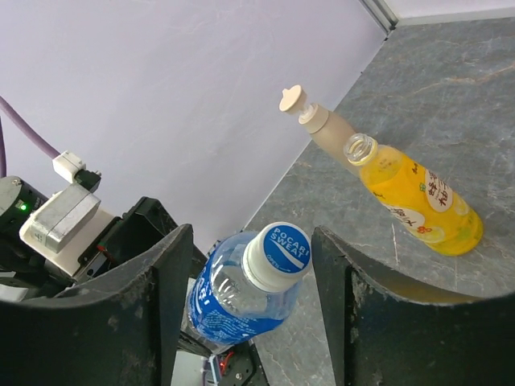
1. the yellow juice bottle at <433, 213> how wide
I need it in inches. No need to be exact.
2 inches
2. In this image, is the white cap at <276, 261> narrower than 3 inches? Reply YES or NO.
YES
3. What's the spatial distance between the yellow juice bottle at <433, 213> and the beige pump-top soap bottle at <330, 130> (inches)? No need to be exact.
9 inches
